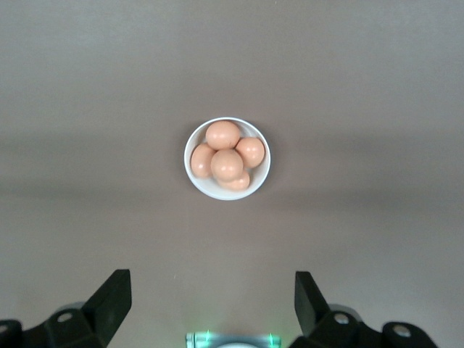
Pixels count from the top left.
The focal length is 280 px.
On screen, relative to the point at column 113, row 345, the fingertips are higher.
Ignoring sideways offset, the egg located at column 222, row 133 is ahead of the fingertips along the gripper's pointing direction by 22.0 centimetres.
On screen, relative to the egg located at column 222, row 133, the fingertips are lower.
